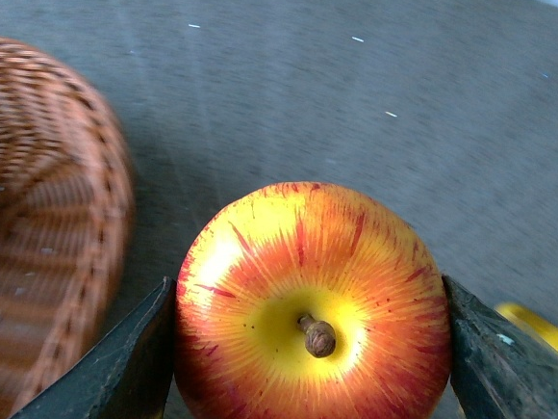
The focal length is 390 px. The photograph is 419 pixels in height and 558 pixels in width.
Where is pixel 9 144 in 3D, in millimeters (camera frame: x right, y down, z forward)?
(-191, -46, 264)

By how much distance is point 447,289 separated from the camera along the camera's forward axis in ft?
0.30

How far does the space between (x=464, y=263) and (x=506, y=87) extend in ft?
0.53

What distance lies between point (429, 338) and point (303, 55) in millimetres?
288

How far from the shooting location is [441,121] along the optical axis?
302 mm

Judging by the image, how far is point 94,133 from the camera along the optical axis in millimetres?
201

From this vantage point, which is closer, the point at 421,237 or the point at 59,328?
the point at 59,328

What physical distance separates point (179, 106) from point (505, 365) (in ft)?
0.91

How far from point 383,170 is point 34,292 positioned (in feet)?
0.80

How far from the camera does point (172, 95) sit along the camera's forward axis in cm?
29.8

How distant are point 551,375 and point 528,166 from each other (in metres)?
0.27

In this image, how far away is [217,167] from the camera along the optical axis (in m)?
0.28

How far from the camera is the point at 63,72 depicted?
0.21m

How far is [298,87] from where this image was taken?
0.31 meters

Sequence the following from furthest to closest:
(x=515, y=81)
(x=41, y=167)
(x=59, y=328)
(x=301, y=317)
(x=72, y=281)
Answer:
(x=515, y=81)
(x=41, y=167)
(x=72, y=281)
(x=59, y=328)
(x=301, y=317)

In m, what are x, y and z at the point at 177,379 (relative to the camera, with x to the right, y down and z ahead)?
(-0.023, 0.038, 0.085)

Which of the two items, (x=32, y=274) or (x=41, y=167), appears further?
(x=41, y=167)

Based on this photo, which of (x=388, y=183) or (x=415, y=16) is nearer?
(x=388, y=183)

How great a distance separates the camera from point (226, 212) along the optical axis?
0.297 feet

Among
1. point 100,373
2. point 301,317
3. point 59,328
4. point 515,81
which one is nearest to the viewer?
point 100,373

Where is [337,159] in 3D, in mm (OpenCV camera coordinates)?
(43, -37, 286)

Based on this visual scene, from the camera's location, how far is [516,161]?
0.29m
